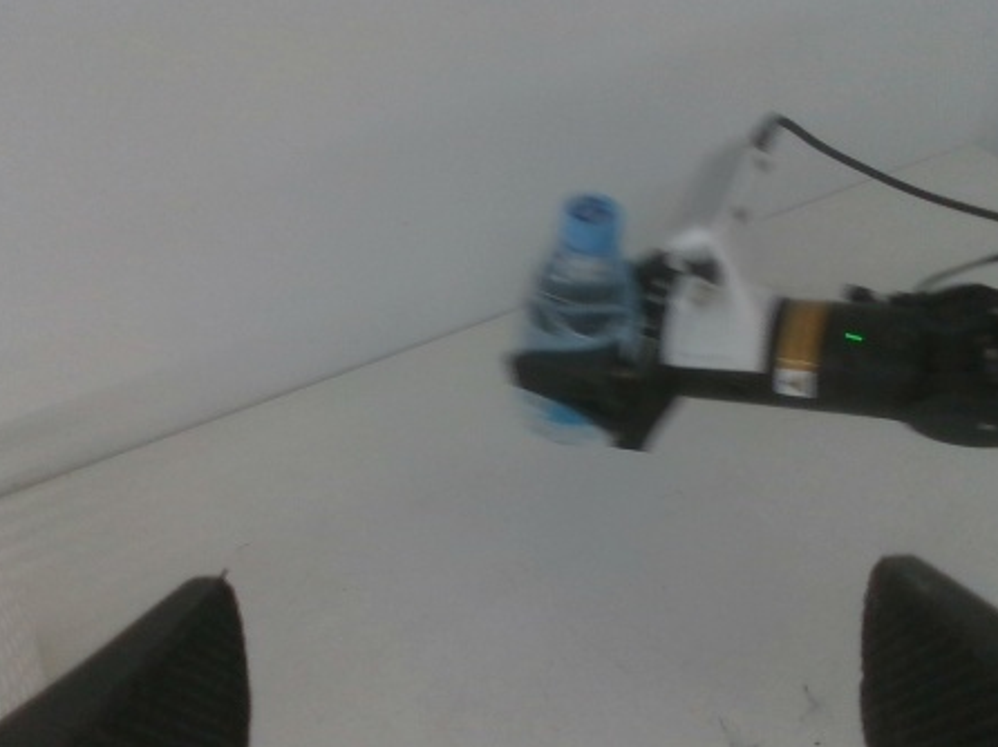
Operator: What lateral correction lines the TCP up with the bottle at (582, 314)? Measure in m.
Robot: That's 0.026 meters right.
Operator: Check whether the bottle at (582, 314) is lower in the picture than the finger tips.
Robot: No.
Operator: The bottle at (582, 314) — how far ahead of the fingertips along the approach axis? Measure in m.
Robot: That'd be 0.375 meters.
